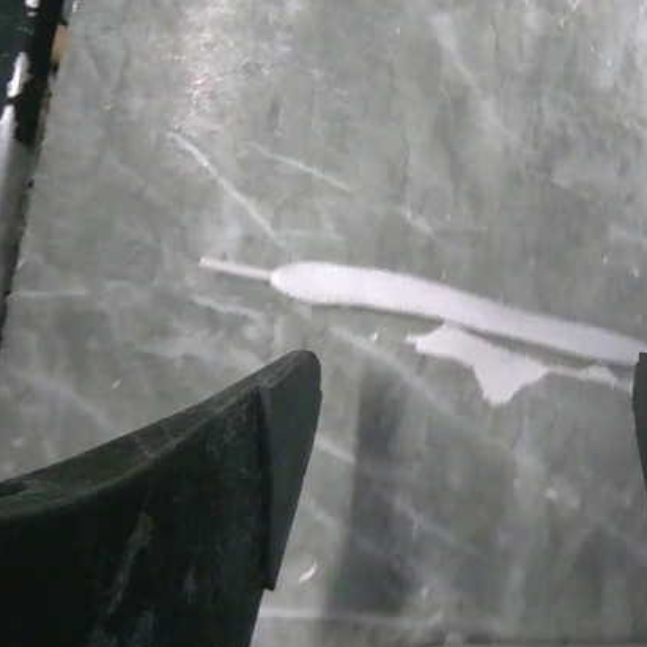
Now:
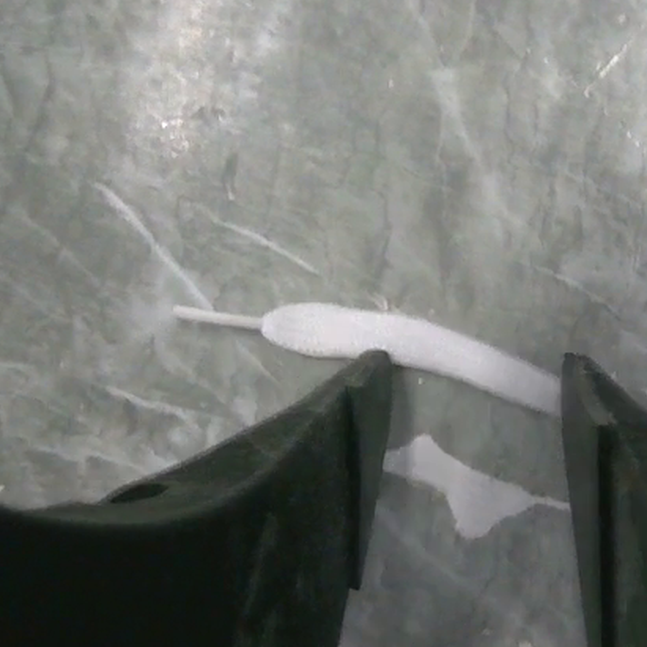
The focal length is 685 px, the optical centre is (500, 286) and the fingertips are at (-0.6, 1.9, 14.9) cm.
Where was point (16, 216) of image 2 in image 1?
[109, 163]
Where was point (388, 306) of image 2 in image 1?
[411, 214]
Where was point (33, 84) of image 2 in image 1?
[114, 56]
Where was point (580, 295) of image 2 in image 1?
[570, 194]
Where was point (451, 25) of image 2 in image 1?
out of view
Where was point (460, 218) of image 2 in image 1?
[465, 136]
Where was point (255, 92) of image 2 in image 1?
[289, 46]
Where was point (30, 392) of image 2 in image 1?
[133, 305]
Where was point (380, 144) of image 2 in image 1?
[393, 80]
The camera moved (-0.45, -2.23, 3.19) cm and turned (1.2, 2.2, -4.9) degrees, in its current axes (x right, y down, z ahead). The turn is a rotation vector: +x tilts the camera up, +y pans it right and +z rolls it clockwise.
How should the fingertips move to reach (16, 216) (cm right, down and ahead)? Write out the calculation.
Match in image 1: (109, 163)
Lens distortion: small
Without the rotation = (109, 163) rotated by (-1.2, -2.2, 4.9) degrees = (87, 140)
Parallax in y = 140 - 216 = -76 px
Pixels from centre = 140 - 286 = -146 px
Depth = (focal length × move down - pixels from centre × move ahead) / parallax = (685 × (-2.23) - (-146) × 3.19) / (-76) = (-1527.55 - (-465.74)) / (-76) = -1061.81 / (-76) = 14.0 cm
Right of the camera = (x - centre x) × depth / focal length = (16 - 500) × 14.0 / 685 = -9.9 cm
Down from the camera = (y - centre y) × depth / focal length = (216 - 286) × 14.0 / 685 = -1.4 cm
Offset = (right, down, depth) - fingertips = (-9.9, -1.4, 14.0) - (-0.6, 1.9, 14.9) = (-9.3, -3.3, -0.9) cm
Between the fingers? no
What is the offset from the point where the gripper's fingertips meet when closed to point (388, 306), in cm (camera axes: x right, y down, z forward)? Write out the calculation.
Match in image 1: (411, 214)
Lens distortion: small
Without the rotation = (411, 214) rotated by (-1.2, -2.2, 4.9) degrees = (390, 220)
Parallax in y = 220 - 306 = -86 px
Pixels from centre = 220 - 286 = -66 px
Depth = (focal length × move down - pixels from centre × move ahead) / parallax = (685 × (-2.23) - (-66) × 3.19) / (-86) = (-1527.55 - (-210.54)) / (-86) = -1317.01 / (-86) = 15.3 cm
Right of the camera = (x - centre x) × depth / focal length = (388 - 500) × 15.3 / 685 = -2.5 cm
Down from the camera = (y - centre y) × depth / focal length = (306 - 286) × 15.3 / 685 = 0.4 cm
Offset = (right, down, depth) - fingertips = (-2.5, 0.4, 15.3) - (-0.6, 1.9, 14.9) = (-1.9, -1.5, 0.4) cm
Between the fingers? maybe
